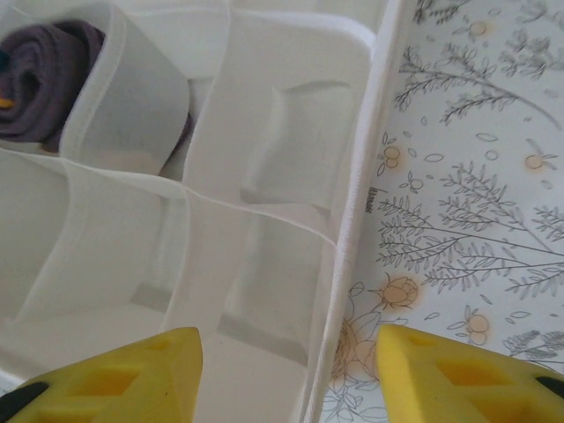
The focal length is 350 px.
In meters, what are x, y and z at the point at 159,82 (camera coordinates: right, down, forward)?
(-0.072, -0.074, 0.196)

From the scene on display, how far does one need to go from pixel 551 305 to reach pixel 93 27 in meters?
0.273

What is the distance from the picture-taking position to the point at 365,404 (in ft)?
0.645

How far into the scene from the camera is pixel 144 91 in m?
0.187

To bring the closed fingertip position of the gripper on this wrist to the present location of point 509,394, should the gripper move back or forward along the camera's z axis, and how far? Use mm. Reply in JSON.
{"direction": "back", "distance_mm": 35}

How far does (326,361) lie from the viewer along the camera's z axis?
10.8 centimetres

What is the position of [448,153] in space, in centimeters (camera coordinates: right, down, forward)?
(9.8, -3.4, 20.5)

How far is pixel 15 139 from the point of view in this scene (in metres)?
0.156

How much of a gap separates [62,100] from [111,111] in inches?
0.86

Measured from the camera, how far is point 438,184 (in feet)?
0.669

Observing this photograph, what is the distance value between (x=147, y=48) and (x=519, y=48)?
215 mm

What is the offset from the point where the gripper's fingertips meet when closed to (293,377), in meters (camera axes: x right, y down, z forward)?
(0.004, 0.059, 0.101)

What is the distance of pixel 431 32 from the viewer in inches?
8.50

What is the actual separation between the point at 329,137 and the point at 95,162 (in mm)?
134

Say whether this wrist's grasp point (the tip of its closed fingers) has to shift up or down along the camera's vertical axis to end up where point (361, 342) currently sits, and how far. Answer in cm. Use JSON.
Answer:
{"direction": "down", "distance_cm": 4.1}

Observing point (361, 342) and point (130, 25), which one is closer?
point (130, 25)

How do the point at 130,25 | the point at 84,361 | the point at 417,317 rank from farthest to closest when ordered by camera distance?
the point at 417,317
the point at 130,25
the point at 84,361

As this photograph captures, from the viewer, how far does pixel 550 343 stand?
0.599 ft

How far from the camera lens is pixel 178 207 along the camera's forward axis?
0.231 metres

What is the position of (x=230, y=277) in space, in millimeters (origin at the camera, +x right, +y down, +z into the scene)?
(-34, 41, 216)

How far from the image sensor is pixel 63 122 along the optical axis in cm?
15.8

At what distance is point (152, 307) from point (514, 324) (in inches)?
8.51

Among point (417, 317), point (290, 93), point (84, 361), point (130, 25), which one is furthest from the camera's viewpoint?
point (290, 93)

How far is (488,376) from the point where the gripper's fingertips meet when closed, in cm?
4.7

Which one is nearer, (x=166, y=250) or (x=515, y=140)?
(x=515, y=140)
